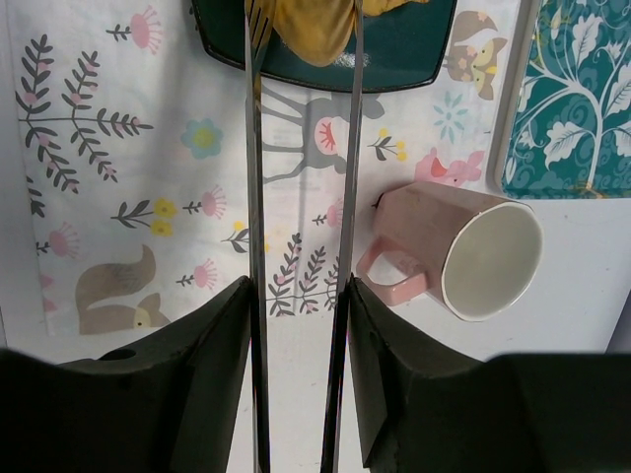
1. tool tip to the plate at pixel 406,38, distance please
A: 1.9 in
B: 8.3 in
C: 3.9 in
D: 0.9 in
B: 8.3 in
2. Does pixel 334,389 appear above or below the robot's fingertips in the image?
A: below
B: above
A: below
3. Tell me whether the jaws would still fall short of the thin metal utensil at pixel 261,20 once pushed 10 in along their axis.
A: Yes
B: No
B: No
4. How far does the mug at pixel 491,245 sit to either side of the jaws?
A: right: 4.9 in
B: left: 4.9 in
A: right: 4.9 in
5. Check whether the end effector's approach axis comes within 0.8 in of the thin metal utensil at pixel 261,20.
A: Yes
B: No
B: No
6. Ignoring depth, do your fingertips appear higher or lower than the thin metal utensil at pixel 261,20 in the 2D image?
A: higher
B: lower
B: lower
